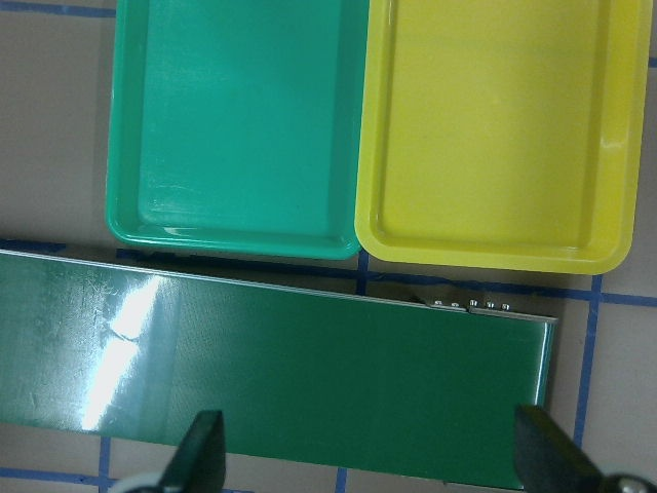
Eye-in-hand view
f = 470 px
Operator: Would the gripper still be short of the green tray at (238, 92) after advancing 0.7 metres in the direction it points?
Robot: No.
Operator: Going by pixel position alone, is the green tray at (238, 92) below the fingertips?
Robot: No.
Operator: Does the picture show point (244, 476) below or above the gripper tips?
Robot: Below.
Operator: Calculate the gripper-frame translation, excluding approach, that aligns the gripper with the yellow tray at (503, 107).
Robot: Right 0.160 metres and up 0.168 metres.
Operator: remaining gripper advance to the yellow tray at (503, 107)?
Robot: Approx. 0.331 metres.
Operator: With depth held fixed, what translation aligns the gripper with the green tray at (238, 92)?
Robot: Left 0.105 metres and up 0.182 metres.
